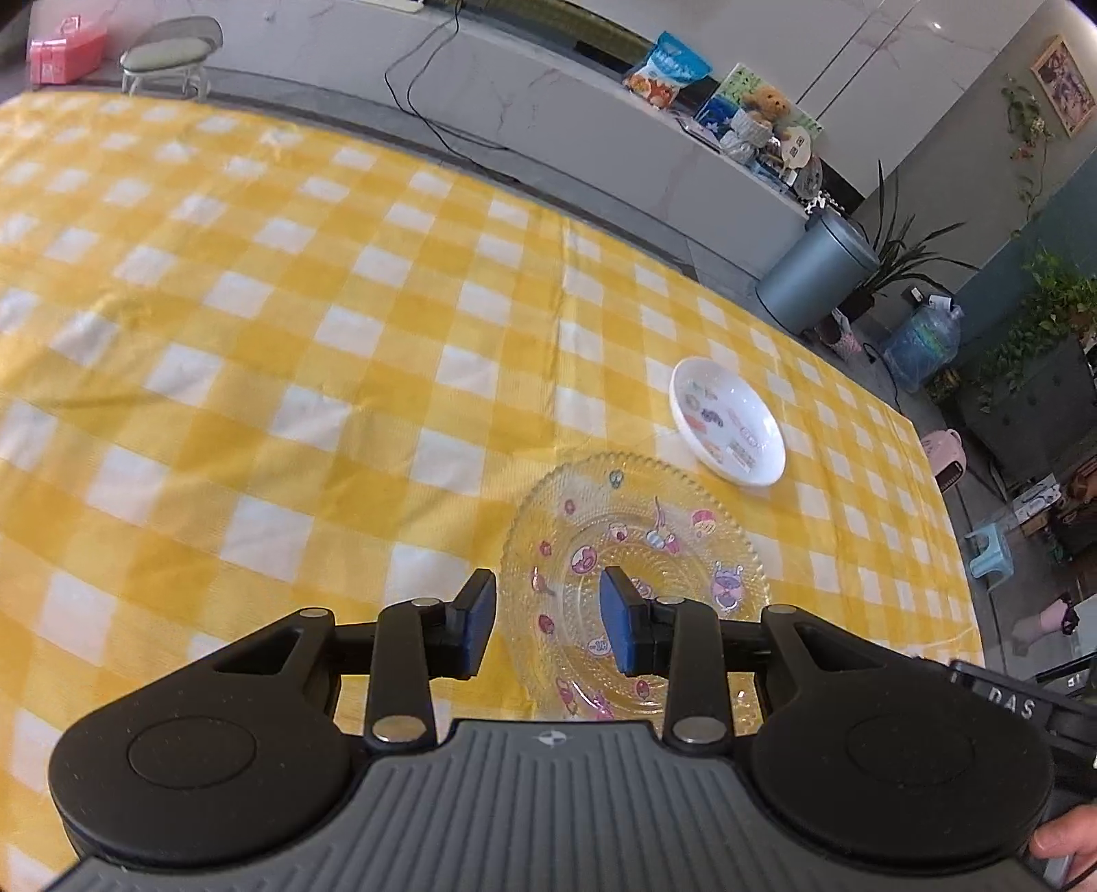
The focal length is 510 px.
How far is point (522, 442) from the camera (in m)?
0.241
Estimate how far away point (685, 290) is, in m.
0.407
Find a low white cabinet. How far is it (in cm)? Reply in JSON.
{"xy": [548, 103], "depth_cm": 118.9}
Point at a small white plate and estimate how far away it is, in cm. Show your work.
Location: (726, 423)
Opposite edges: (679, 361), (771, 484)
Size in pixels = √((771 - 679)² + (484 - 361)²) = 154 px
True size ≈ 9.8 cm
Distance = focal length × true size / size in pixels = 510 × 9.8 / 154 = 32.5 cm
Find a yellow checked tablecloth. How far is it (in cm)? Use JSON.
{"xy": [273, 357], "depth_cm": 20.2}
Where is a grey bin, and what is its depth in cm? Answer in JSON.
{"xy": [815, 268], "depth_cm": 135.2}
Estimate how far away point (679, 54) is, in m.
1.182
